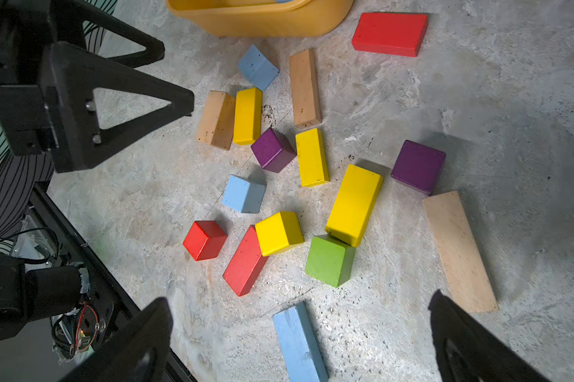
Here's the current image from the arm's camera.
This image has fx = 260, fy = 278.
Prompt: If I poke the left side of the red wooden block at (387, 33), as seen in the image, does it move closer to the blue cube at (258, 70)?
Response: No

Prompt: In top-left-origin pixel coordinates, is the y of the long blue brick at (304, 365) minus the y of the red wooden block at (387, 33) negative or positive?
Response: Positive

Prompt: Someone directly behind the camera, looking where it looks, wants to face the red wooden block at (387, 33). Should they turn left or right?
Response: Right

